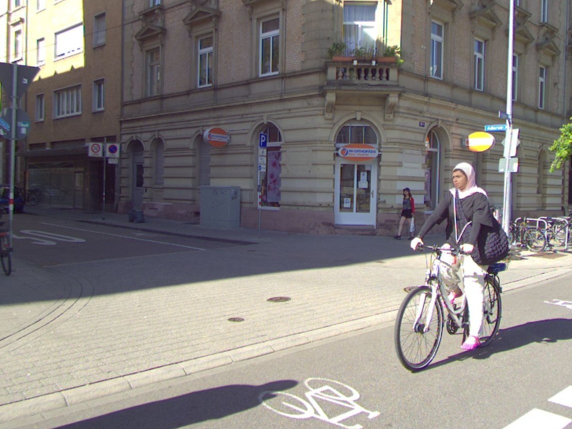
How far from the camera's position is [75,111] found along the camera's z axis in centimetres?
2679

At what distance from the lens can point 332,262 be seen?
1084cm

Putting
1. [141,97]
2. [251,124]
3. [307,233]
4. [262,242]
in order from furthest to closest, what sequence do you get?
1. [141,97]
2. [251,124]
3. [307,233]
4. [262,242]

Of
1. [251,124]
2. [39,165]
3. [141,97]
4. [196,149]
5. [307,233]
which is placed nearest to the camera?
[307,233]

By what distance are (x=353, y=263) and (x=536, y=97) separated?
16591mm

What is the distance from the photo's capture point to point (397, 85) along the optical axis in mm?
15113

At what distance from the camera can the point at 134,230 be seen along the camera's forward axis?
17.9m

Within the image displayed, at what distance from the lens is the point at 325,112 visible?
16021mm

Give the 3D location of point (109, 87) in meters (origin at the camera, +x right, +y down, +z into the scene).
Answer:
(-8.78, -6.04, 24.21)

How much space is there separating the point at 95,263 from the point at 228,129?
9681 millimetres

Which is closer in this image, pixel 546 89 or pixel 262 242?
pixel 262 242

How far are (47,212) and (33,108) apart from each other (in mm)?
8697

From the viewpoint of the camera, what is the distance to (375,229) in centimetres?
1618

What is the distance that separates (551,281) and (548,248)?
555 centimetres

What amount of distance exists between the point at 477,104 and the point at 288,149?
306 inches

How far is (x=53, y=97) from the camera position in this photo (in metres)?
28.1

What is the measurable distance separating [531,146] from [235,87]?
13.4 meters

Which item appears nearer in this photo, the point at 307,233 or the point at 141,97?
the point at 307,233

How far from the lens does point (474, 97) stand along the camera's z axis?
19.0 m

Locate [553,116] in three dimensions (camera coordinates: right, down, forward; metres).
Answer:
(12.66, -4.52, 23.78)

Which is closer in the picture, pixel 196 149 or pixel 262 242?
pixel 262 242

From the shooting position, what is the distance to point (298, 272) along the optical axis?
9.25 metres

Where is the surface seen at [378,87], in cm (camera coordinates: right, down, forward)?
(282, -375, 1514)
